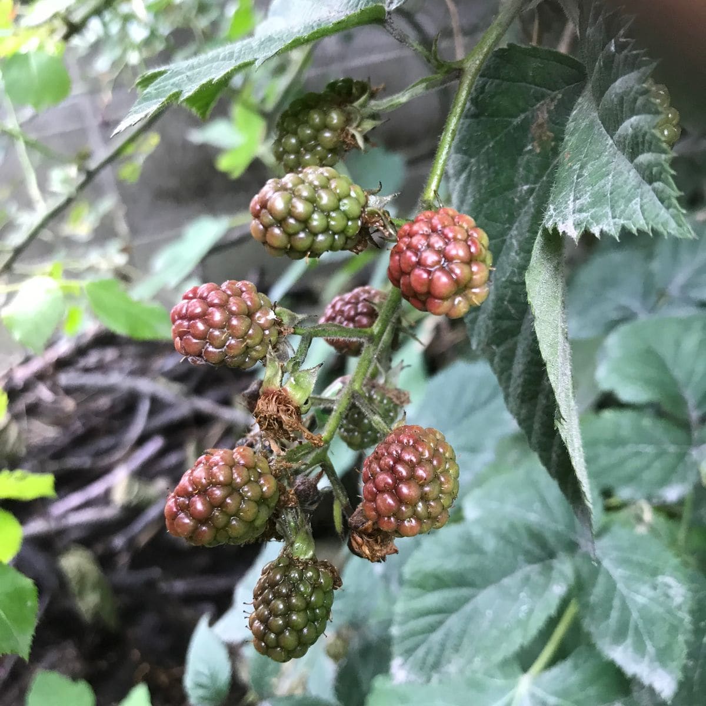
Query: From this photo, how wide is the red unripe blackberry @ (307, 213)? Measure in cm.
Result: Around 1.4 cm, I'd say.
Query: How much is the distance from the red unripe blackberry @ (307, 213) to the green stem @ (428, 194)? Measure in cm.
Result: Estimated: 2.1 cm.
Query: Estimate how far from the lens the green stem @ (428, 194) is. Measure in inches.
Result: 6.1 in from the camera.
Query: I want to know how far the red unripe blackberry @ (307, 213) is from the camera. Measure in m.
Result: 0.150 m from the camera.
